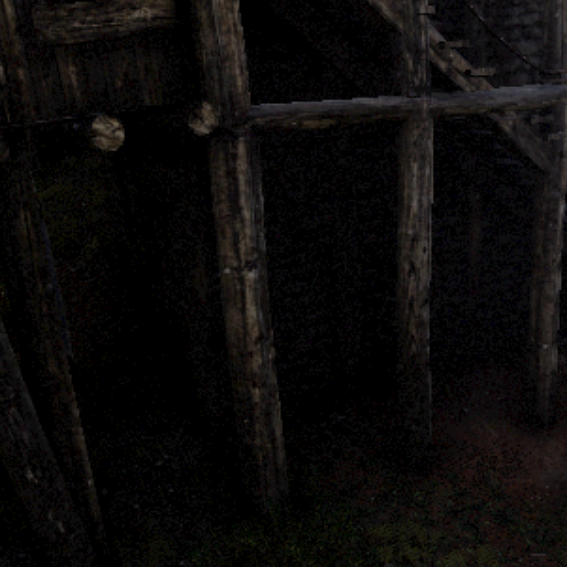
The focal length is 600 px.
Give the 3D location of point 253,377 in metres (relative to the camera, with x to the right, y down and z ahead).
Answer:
(-0.35, 1.18, 7.20)

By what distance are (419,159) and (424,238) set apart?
0.97 metres

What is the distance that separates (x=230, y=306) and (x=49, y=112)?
2.64 meters

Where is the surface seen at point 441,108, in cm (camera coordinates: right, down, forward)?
(194, -206, 756)

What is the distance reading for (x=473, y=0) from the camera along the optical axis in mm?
9888

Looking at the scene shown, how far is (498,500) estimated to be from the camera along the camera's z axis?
303 inches

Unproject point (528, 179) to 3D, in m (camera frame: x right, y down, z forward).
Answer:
(4.34, -1.74, 10.71)

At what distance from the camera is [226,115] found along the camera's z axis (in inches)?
259

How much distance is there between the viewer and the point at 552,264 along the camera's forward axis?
8756 millimetres

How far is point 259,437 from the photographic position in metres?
7.37

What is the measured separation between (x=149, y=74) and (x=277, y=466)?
4717 mm

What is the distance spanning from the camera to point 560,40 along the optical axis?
26.5 feet

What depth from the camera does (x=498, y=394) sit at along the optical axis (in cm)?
1038

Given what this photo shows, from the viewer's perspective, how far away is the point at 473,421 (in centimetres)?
970

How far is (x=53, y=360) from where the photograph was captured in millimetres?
6517
